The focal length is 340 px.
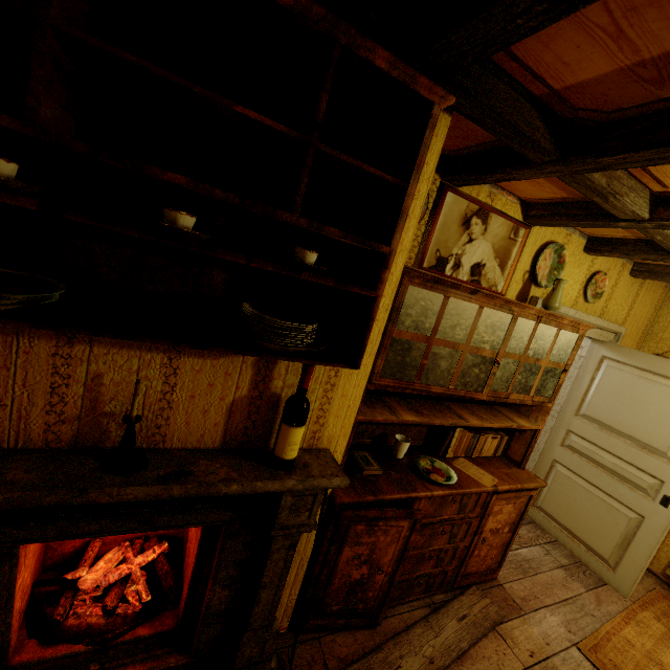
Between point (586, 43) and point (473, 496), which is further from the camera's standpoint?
point (473, 496)

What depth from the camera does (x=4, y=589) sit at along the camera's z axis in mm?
1281

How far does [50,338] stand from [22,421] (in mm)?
305

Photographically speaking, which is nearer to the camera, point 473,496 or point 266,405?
point 266,405

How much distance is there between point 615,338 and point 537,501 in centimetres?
195

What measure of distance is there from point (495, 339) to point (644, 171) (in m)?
1.04

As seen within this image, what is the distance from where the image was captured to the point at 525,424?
2.56 m

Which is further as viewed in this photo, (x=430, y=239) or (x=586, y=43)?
(x=430, y=239)

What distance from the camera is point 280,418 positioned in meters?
1.51

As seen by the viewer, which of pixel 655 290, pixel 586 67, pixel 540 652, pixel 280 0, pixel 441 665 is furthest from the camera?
pixel 655 290

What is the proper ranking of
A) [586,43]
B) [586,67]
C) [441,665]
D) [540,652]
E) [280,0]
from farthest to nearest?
[540,652]
[441,665]
[586,67]
[586,43]
[280,0]

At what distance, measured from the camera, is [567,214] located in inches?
87.6

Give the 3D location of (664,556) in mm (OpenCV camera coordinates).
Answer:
(3336, 2244, 3395)

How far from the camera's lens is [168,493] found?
1.16m

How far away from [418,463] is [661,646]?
2.50 meters

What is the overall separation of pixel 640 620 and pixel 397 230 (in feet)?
13.0

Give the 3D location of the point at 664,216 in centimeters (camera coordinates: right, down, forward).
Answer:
(175, -63, 178)

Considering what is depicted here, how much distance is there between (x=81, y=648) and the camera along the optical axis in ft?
4.99

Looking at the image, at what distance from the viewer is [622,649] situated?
8.11 ft

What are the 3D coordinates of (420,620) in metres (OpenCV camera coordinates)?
(0.57, 1.89, 2.22)

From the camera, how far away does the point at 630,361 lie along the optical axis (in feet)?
10.5

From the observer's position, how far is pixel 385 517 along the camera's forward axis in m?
1.89

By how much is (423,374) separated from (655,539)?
112 inches
